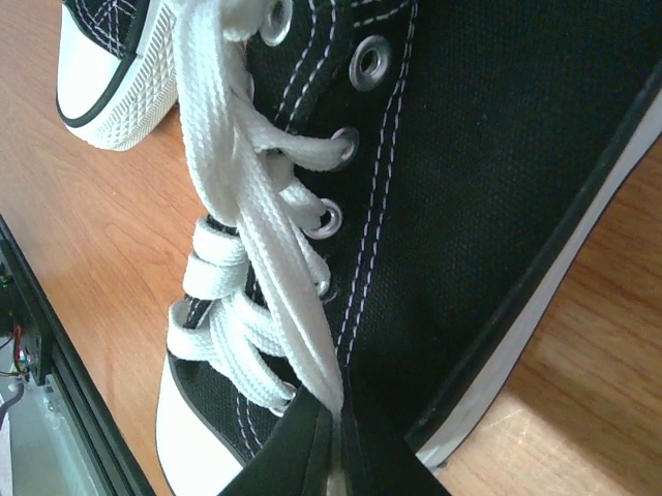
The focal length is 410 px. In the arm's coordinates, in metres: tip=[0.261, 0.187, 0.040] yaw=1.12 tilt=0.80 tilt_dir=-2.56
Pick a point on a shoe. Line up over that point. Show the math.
Shoe: at (462, 136)
Where the gripper would land: (409, 355)
Offset right in the image ~ 0.028 m
Offset up in the image ~ 0.056 m
Image right, in the arm's axes = (cos(yaw), sin(yaw)) = (cos(1.12), sin(1.12)) = (0.436, 0.900)
Image up, in the arm's axes = (-sin(yaw), cos(yaw)) = (-0.900, 0.436)
Move = offset right * image right + offset up * image up = 0.028 * (0.436, 0.900) + 0.056 * (-0.900, 0.436) = (-0.038, 0.050) m
Target = tip + move = (0.261, 0.187) + (-0.038, 0.050) = (0.223, 0.237) m
Length of the move = sqrt((-0.038)**2 + 0.050**2) = 0.063 m
Lined up before moving (within 0.02 m)? 0.063 >= 0.02, so no
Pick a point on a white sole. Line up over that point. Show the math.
White sole: at (146, 95)
Where the gripper would land: (409, 355)
Offset right in the image ~ -0.116 m
Offset up in the image ~ 0.093 m
Image right, in the arm's axes = (cos(yaw), sin(yaw)) = (cos(1.12), sin(1.12)) = (0.436, 0.900)
Image up, in the arm's axes = (-sin(yaw), cos(yaw)) = (-0.900, 0.436)
Move = offset right * image right + offset up * image up = -0.116 * (0.436, 0.900) + 0.093 * (-0.900, 0.436) = (-0.134, -0.064) m
Target = tip + move = (0.261, 0.187) + (-0.134, -0.064) = (0.127, 0.123) m
Length of the move = sqrt((-0.134)**2 + (-0.064)**2) = 0.148 m
Lined up before moving (within 0.02 m)? 0.148 >= 0.02, so no
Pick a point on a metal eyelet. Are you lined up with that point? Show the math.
Metal eyelet: at (370, 59)
Where the gripper would land: (409, 355)
Offset right in the image ~ 0.015 m (measured in the arm's xy plane; from this camera angle, the point appears left of the landing spot)
Offset up in the image ~ 0.070 m
Image right, in the arm's axes = (cos(yaw), sin(yaw)) = (cos(1.12), sin(1.12)) = (0.436, 0.900)
Image up, in the arm's axes = (-sin(yaw), cos(yaw)) = (-0.900, 0.436)
Move = offset right * image right + offset up * image up = 0.015 * (0.436, 0.900) + 0.070 * (-0.900, 0.436) = (-0.056, 0.044) m
Target = tip + move = (0.261, 0.187) + (-0.056, 0.044) = (0.205, 0.231) m
Length of the move = sqrt((-0.056)**2 + 0.044**2) = 0.071 m
Lined up (within 0.02 m)? 0.071 >= 0.02, so no
